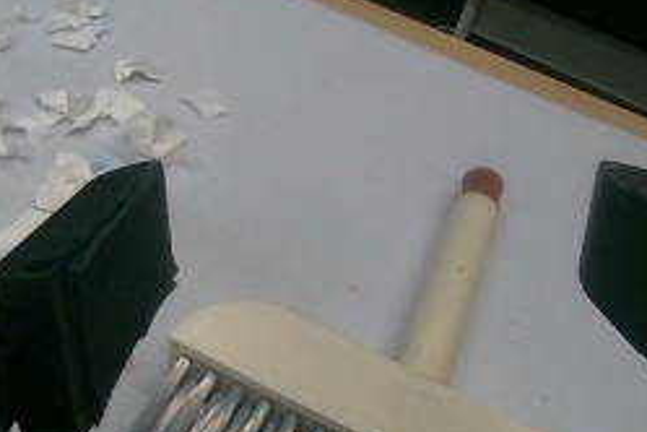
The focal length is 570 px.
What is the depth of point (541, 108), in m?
0.417
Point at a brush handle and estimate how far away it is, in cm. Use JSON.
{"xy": [430, 344], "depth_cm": 21.2}
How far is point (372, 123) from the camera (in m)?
0.347
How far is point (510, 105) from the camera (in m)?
0.408
